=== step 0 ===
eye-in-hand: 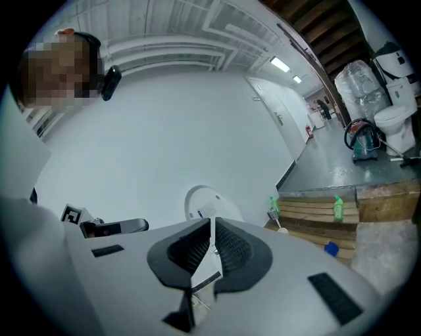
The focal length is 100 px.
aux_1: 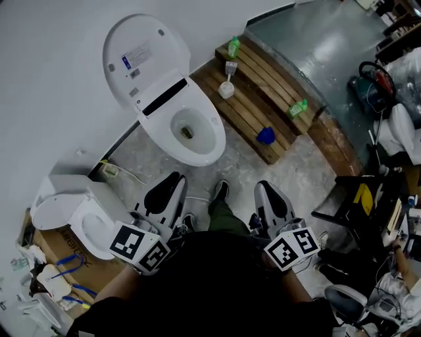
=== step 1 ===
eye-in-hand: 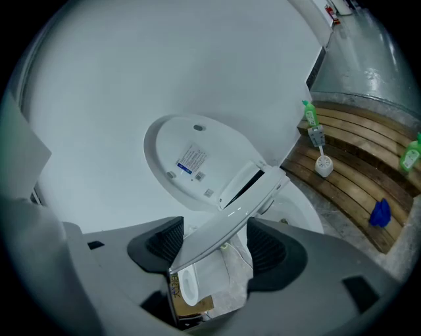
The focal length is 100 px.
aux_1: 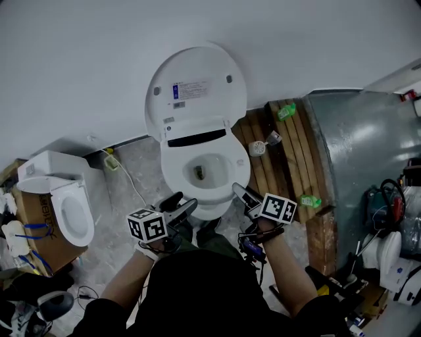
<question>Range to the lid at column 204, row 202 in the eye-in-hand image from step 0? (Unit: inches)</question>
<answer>Maybe 32.3 in.</answer>
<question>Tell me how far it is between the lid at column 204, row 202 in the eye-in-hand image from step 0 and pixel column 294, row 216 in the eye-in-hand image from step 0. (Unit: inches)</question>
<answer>Straight line: 39.3 in.</answer>
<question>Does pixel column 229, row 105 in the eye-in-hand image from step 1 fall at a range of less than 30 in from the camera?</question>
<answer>yes</answer>
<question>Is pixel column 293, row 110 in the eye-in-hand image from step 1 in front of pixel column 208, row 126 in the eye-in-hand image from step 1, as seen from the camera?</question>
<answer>no</answer>
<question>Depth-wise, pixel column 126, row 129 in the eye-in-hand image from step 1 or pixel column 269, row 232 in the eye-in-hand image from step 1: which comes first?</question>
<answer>The nearer one is pixel column 269, row 232 in the eye-in-hand image from step 1.</answer>
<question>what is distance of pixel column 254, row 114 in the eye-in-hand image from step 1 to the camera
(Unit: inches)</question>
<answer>That's 20.9 in.</answer>
